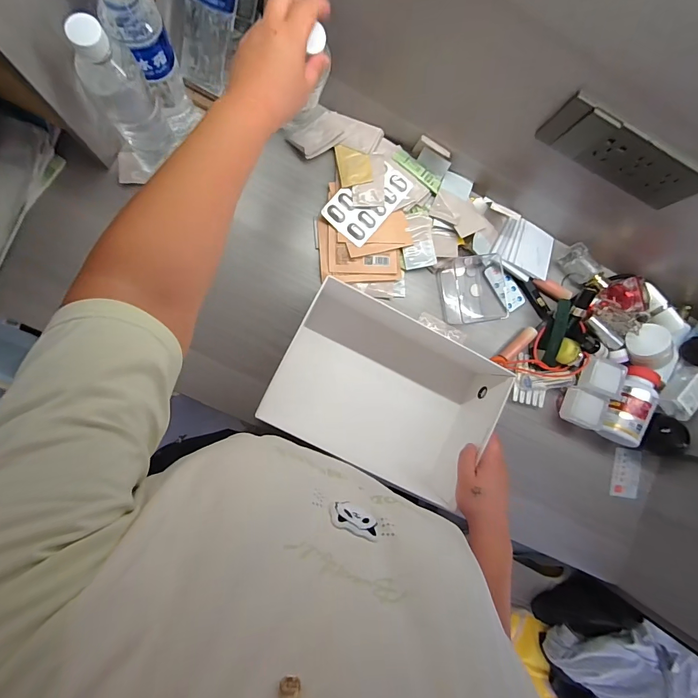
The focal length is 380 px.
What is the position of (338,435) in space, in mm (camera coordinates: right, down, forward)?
(-17, 137, 598)

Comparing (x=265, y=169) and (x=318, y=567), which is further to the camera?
(x=265, y=169)

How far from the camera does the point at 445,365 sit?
0.628 meters

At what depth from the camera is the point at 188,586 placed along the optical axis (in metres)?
0.199

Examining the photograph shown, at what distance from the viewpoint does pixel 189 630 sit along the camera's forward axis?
0.184 meters

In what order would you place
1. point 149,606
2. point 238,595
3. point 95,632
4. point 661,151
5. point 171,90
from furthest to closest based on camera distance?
point 171,90 → point 661,151 → point 238,595 → point 149,606 → point 95,632

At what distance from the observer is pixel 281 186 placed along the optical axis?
2.019 ft

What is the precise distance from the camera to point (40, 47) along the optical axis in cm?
37.2

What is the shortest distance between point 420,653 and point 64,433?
24.3 cm

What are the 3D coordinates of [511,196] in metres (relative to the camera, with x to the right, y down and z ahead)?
(0.273, -0.256, 0.634)

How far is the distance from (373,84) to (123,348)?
516 millimetres

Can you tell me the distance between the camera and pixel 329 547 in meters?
0.269

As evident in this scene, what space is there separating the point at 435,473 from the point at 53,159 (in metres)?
0.723

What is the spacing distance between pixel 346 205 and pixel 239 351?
27.5 centimetres

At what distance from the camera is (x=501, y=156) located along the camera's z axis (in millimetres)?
590

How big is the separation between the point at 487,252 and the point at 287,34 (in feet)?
1.375

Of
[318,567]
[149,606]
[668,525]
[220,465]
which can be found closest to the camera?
[149,606]

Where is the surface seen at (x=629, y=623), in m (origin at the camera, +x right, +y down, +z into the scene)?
(0.545, 0.532, 0.731)

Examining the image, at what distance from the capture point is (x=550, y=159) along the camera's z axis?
590mm

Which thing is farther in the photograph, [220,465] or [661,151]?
[661,151]

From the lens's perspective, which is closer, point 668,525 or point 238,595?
point 238,595

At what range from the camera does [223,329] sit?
0.562 m

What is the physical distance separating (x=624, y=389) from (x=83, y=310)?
735 mm
